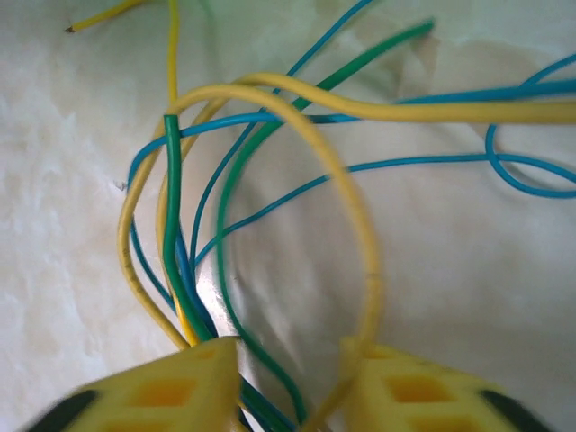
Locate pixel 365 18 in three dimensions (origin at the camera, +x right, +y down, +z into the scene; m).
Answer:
(0.025, -0.066, 0.114)

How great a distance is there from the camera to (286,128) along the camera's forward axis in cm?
12.0

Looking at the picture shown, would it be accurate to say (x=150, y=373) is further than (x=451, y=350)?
No

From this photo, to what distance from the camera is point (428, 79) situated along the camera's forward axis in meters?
0.106

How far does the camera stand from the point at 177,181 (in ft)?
0.293

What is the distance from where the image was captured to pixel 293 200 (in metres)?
0.117

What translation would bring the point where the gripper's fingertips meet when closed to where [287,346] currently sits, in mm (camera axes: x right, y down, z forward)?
(-1, 5, 20)

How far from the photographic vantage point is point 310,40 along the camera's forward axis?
120mm

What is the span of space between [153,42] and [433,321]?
0.479 feet

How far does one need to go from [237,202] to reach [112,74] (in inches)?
3.30

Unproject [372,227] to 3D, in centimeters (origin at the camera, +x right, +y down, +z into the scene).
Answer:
(2.5, 0.2, 10.6)

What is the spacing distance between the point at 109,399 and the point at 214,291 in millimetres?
62

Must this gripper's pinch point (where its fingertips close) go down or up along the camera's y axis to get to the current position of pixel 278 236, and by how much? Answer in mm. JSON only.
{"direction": "up", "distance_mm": 30}

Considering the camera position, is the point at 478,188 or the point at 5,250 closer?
the point at 478,188

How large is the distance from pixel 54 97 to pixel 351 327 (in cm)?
16.2

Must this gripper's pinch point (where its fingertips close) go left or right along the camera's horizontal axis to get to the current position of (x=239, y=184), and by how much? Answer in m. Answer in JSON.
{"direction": "left", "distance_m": 0.018}

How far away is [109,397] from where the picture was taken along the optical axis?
62mm

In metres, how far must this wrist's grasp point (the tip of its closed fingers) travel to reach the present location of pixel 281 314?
0.022

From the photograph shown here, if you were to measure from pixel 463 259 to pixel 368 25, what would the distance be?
0.260 feet

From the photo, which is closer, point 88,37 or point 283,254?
point 283,254

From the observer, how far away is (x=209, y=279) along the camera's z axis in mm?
124

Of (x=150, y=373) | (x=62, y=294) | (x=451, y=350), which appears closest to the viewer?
(x=150, y=373)

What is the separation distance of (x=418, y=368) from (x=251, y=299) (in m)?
0.061

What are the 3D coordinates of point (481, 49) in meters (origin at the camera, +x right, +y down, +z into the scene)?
(0.056, -0.050, 0.102)

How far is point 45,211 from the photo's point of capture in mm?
155

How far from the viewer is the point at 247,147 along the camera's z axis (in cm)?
11.9

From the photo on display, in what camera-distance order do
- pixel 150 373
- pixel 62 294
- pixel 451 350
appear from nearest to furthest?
pixel 150 373 → pixel 451 350 → pixel 62 294
